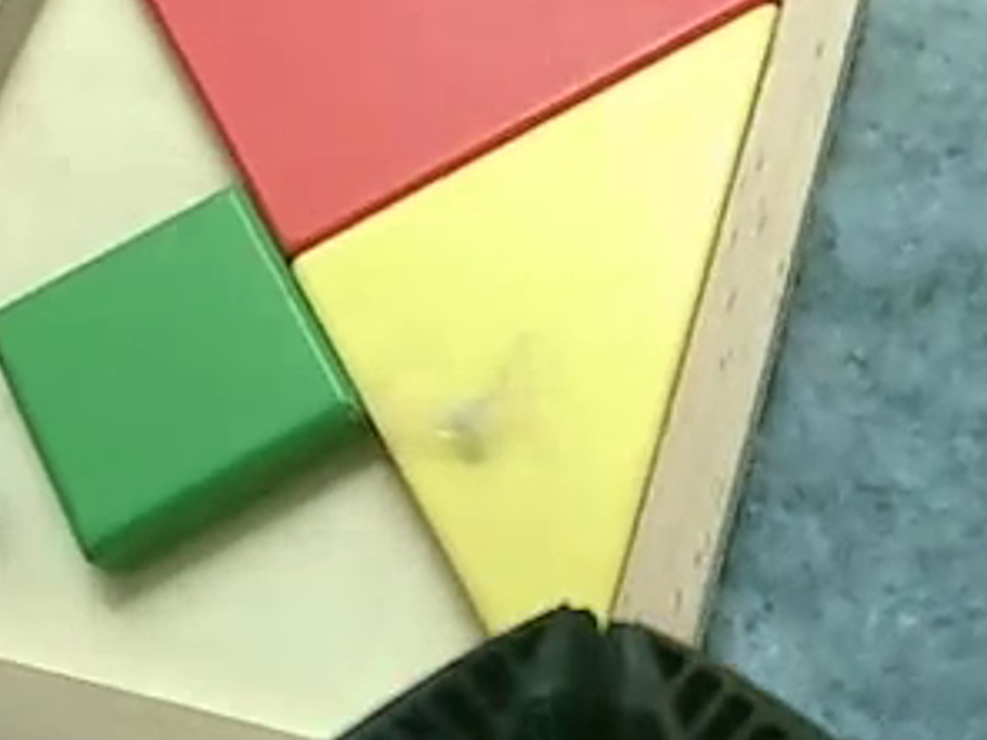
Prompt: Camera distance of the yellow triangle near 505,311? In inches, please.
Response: Somewhere near 6.9 inches.

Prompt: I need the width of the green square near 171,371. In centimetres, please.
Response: Around 3.4 centimetres across.

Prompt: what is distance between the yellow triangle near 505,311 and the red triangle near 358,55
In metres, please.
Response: They're about 0.041 metres apart.

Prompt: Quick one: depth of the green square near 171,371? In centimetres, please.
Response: It's roughly 17.3 centimetres from the lens.

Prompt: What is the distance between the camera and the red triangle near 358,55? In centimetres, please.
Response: About 18.9 centimetres.

